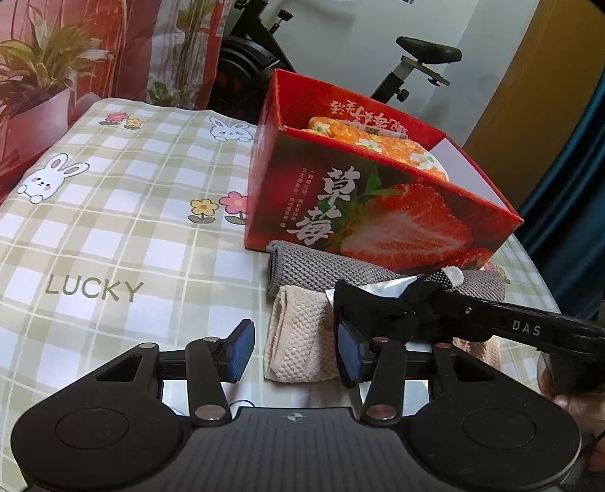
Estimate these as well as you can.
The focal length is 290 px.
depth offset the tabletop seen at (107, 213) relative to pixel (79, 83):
-9 cm.
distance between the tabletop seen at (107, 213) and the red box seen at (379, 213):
27 cm.
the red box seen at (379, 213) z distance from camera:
26 cm.
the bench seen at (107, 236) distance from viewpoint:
23 cm.
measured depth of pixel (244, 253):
28 cm.
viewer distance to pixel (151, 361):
8 cm.
